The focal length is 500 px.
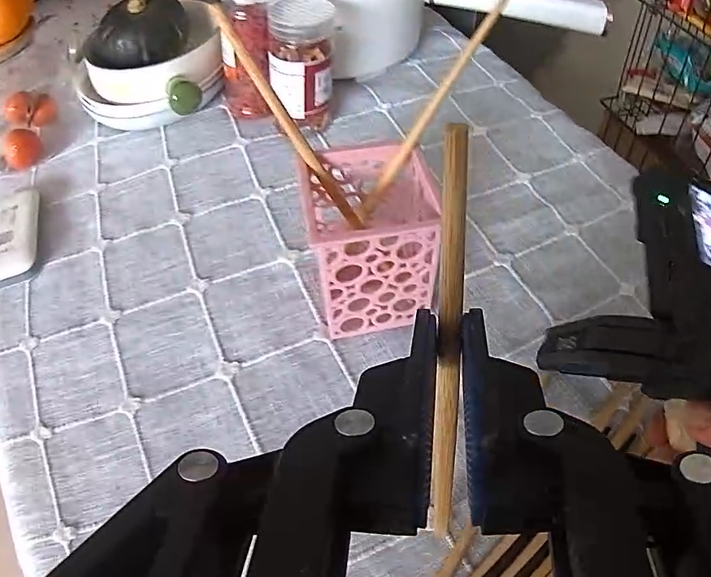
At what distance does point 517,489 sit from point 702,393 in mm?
120

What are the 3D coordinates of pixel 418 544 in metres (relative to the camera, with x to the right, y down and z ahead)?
(0.028, 0.144, 0.253)

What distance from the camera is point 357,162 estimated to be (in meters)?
0.301

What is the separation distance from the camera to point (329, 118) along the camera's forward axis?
1.528 ft

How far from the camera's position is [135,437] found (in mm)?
288

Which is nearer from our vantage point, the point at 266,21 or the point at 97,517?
the point at 97,517

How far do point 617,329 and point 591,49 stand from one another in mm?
1355

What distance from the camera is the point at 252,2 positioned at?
0.366 m

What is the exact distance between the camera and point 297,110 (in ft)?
1.386

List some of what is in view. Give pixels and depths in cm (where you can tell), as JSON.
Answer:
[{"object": "grey quilted tablecloth", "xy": [145, 323], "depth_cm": 33.5}, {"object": "pink perforated holder", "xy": [372, 234], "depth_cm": 25.6}, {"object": "wire rack", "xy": [692, 21]}, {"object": "dark squash", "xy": [139, 30], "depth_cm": 39.8}, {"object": "white remote", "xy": [10, 234]}, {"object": "wooden chopstick", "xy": [453, 234], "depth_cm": 13.4}]

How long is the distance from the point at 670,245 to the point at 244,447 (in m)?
0.253

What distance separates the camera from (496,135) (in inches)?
17.82

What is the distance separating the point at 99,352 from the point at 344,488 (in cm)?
30.4

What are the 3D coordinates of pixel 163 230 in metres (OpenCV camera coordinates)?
(-0.156, -0.041, 0.383)

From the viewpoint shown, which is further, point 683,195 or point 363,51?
point 363,51

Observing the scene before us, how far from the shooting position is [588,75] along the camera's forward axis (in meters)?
1.118

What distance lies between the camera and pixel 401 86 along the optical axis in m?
0.497

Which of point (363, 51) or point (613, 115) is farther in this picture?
point (613, 115)
